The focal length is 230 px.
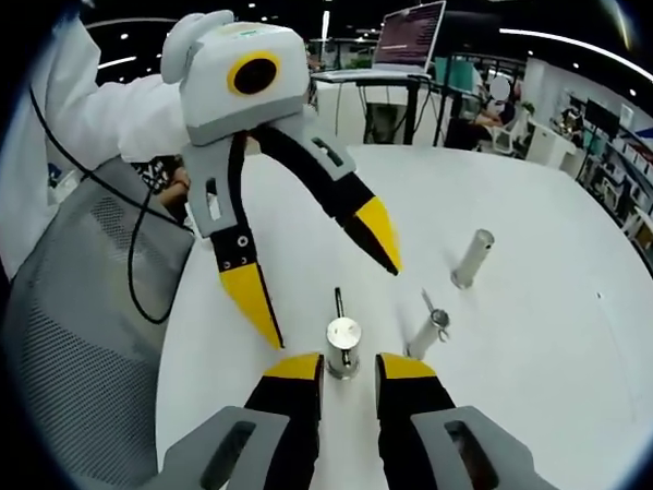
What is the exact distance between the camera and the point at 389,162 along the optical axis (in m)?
0.43

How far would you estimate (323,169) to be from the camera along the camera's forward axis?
0.14 metres

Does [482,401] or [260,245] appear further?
[260,245]

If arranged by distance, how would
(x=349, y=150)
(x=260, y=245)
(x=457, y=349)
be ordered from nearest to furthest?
(x=457, y=349) < (x=260, y=245) < (x=349, y=150)

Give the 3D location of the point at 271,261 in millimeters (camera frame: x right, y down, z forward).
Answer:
(-60, 18, 249)

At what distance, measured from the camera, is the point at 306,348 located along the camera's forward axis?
0.18m

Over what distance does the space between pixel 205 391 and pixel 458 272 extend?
26.4 centimetres

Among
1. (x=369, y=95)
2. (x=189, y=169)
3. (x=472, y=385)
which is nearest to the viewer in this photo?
(x=189, y=169)

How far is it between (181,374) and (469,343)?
263mm

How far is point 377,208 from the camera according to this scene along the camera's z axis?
143 millimetres

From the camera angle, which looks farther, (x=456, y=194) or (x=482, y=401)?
(x=456, y=194)

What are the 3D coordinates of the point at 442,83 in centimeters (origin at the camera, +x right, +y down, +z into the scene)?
(86.9, -126.7, 129.6)

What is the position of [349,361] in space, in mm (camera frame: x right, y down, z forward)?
(13, 72, 129)

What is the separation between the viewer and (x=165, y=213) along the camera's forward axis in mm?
249

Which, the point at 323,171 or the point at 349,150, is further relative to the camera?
the point at 349,150

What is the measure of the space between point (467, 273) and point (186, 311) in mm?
289

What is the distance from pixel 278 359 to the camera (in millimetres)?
170

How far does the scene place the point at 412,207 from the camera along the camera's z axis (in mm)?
310

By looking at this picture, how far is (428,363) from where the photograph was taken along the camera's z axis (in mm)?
158

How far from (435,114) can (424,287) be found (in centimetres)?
202.1

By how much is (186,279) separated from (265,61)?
0.783 feet

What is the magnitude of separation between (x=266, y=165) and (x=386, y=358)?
42.7cm

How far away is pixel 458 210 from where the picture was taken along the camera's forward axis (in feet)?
1.00
